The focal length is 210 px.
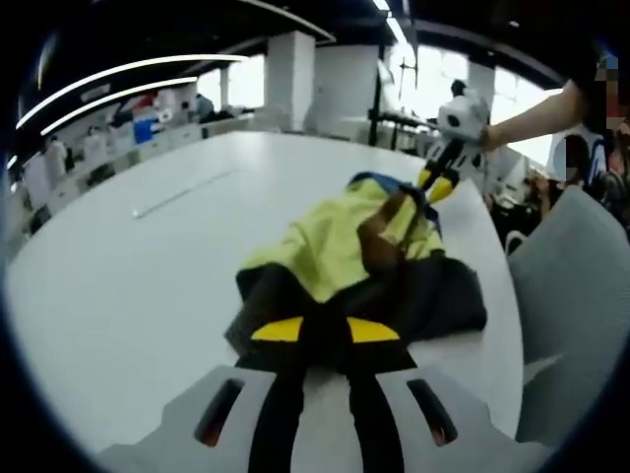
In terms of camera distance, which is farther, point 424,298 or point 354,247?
point 354,247

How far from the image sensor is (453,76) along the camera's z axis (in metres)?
2.636

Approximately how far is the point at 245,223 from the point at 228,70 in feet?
19.808

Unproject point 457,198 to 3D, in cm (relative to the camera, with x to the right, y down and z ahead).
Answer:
(29.6, -7.2, 39.0)

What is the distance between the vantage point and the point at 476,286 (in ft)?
0.527

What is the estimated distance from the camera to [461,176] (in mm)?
264

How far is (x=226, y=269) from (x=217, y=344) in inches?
3.36

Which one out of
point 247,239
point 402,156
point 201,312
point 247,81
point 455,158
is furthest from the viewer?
point 247,81

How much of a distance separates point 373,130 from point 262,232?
86.8 cm

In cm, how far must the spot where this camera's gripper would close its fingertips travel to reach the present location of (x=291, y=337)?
3.8

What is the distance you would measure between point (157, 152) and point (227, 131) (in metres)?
0.985

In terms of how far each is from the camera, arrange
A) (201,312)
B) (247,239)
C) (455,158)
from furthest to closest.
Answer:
(455,158), (247,239), (201,312)

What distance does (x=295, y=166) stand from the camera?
483 millimetres

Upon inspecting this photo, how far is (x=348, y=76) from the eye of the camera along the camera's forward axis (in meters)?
3.585

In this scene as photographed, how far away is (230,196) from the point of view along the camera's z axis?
1.104ft

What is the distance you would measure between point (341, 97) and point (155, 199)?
15.140 ft

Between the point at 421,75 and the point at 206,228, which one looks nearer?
the point at 206,228

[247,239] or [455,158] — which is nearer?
[247,239]

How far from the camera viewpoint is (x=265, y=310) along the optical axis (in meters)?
0.123

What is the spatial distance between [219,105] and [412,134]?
5.021 m

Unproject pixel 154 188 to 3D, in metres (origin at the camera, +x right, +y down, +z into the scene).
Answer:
(-0.403, -0.101, 0.370)

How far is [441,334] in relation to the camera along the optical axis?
0.139 m

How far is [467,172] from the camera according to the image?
0.851 ft

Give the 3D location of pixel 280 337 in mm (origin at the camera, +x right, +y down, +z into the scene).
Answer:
(-20, 50, 88)

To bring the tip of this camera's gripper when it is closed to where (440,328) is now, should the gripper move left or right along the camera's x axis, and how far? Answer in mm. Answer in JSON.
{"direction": "right", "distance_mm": 100}

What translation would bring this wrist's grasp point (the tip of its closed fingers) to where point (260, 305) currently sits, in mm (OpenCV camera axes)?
(-38, -2, 1)

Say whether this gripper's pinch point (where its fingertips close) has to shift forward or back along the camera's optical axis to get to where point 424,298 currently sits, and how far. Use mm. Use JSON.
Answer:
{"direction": "forward", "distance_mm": 32}
